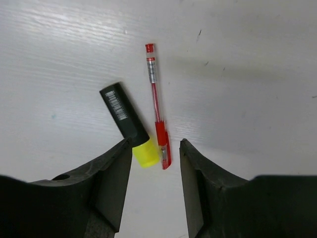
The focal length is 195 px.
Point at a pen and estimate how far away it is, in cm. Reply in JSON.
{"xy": [157, 106], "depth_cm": 21.4}
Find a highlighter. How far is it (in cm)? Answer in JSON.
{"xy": [126, 121], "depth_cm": 21.2}
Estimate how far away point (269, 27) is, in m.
0.18
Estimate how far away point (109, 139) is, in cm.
23.7
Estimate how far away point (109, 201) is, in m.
0.09
